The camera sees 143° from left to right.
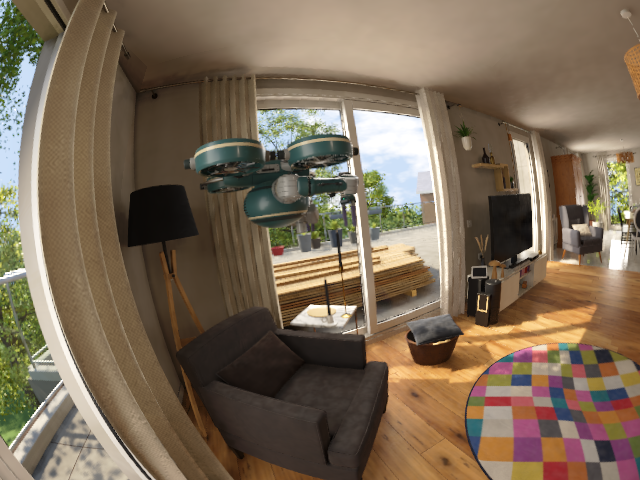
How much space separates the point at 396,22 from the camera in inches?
46.02

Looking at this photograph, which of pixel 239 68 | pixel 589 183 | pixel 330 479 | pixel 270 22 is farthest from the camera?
pixel 589 183

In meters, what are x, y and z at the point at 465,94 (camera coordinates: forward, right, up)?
(2.260, 1.660, 1.660)

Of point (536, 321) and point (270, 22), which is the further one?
point (536, 321)

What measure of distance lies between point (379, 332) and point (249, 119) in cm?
218.6

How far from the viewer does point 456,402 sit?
126.6 centimetres

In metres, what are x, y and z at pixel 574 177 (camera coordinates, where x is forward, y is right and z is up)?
(3.406, 5.442, 1.336)

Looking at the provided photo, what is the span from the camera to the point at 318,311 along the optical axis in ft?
5.566

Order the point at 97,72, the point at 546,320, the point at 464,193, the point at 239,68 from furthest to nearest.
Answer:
the point at 464,193 > the point at 546,320 > the point at 239,68 > the point at 97,72

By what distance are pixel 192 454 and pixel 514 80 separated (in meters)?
3.873

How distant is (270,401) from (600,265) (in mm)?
5261

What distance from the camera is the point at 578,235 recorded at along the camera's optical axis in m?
2.708

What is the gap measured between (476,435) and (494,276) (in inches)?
69.56

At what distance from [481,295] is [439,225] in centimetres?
82.3

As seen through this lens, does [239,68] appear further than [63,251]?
Yes

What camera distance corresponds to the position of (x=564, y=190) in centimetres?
370.7

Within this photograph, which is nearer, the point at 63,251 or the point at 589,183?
the point at 63,251

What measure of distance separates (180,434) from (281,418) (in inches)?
22.53

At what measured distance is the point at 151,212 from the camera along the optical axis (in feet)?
3.626

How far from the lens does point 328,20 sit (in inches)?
45.47

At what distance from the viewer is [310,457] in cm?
78.2

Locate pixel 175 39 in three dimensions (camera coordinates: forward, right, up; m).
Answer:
(1.029, -0.871, 1.208)

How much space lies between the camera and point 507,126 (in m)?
3.081
